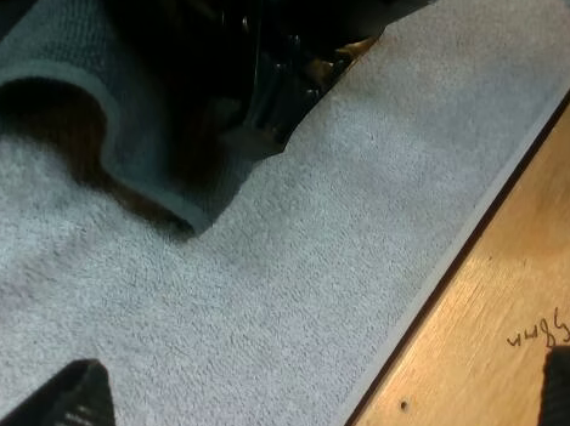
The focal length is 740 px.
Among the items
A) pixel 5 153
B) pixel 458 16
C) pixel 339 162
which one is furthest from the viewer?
pixel 458 16

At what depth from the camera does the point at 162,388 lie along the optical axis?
0.982 ft

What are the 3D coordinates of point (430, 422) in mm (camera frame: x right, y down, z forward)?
(71, 102, 357)

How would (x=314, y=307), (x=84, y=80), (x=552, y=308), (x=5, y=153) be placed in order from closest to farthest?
(x=84, y=80) → (x=5, y=153) → (x=314, y=307) → (x=552, y=308)

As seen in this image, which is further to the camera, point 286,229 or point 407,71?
point 407,71

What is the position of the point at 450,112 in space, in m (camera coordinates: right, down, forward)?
(0.097, -0.059, 0.434)

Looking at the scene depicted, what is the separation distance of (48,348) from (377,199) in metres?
0.182

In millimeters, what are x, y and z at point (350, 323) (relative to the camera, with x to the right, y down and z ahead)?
(31, 53, 353)

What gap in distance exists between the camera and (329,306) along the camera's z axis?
0.351 metres

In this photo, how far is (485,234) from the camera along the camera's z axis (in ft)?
1.366

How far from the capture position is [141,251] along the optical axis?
31.4cm

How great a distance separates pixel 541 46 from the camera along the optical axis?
496 mm

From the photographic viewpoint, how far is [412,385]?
35.9cm

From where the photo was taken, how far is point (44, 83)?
0.316m

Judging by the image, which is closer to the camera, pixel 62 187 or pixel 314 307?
pixel 62 187

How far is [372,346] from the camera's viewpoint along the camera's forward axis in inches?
13.98

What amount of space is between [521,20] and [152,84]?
0.299 meters

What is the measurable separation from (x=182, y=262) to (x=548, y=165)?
0.257 m

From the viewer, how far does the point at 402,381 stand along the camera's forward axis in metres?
0.357

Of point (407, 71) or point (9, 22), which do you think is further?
point (407, 71)

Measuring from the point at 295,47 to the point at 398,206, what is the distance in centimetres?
14.1

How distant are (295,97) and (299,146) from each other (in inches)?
3.66

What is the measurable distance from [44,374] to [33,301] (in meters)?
0.028
